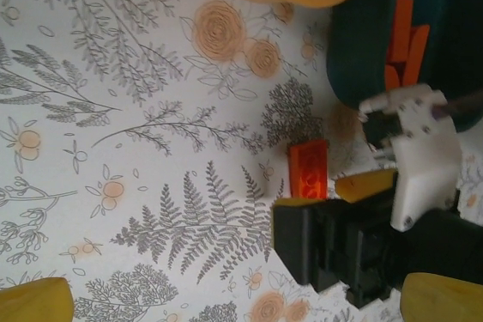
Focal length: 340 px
Which way is the orange lego at (307, 156) from the fingertips, left or right, and how far?
A) 6.2 centimeters to the right B) 6.2 centimeters to the left
A)
Give the along-axis distance from the fingertip plane to the orange lego at (307, 156).
A) 33.5 centimeters B) 18.7 centimeters C) 10.5 centimeters
B)
